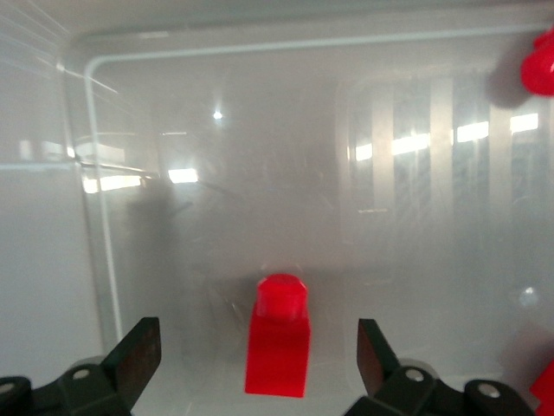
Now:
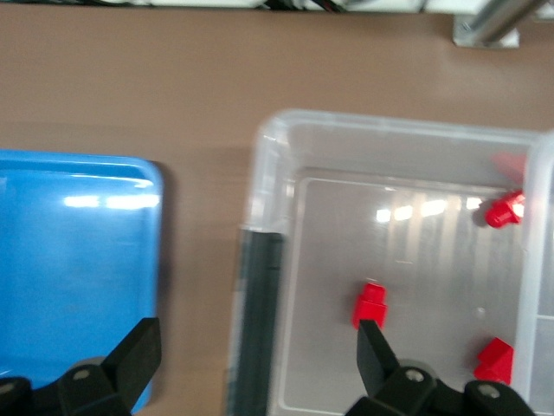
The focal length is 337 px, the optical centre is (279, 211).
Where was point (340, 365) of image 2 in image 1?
out of view
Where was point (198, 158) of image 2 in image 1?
out of view
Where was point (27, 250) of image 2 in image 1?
out of view
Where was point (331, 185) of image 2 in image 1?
[155, 66]
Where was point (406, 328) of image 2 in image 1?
hidden
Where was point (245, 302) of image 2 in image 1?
out of view
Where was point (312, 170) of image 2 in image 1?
[105, 37]
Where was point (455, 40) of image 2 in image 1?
out of view
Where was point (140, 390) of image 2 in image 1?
on the gripper
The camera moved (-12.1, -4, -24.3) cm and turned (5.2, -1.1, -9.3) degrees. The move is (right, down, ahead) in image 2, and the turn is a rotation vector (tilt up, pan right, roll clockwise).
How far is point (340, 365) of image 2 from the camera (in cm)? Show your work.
In image 1: out of view, so can't triangulate
Estimated depth ≈ 43.9 cm
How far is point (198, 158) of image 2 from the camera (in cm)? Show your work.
In image 1: out of view, so can't triangulate
Estimated depth ≈ 44.7 cm
